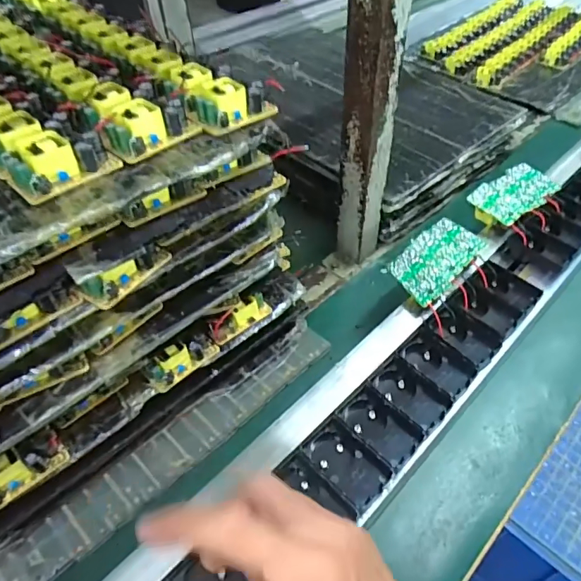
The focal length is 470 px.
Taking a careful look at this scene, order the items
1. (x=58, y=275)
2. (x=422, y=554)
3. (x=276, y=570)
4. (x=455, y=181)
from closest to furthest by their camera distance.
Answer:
1. (x=276, y=570)
2. (x=58, y=275)
3. (x=422, y=554)
4. (x=455, y=181)

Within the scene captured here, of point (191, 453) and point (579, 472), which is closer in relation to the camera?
point (191, 453)

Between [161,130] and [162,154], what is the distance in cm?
1.7

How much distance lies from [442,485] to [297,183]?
0.441 metres

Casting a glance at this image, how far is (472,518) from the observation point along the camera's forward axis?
395mm

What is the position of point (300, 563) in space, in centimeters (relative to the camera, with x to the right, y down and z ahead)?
(0.5, 12.4, 20.5)

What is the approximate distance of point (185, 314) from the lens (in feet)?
1.312

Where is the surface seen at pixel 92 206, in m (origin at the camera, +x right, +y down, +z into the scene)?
(-0.121, -0.051, 0.307)

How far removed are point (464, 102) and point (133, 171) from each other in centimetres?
59.3

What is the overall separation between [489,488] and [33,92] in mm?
500

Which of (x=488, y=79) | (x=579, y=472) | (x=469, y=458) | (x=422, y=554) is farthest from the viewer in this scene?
(x=488, y=79)

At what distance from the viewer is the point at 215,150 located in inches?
13.82

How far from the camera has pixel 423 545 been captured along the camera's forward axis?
381 mm

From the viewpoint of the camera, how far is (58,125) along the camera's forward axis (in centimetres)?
34.2

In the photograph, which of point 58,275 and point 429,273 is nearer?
point 58,275

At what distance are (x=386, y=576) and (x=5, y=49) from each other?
490mm

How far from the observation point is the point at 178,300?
16.22 inches

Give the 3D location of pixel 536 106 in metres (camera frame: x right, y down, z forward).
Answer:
(0.451, -0.336, 0.829)

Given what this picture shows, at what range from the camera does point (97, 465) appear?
16.03 inches

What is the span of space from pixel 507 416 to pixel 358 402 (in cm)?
17.4

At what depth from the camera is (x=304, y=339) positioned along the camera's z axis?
0.517 m

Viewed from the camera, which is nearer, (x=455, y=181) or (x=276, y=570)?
(x=276, y=570)

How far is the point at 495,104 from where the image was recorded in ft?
2.400
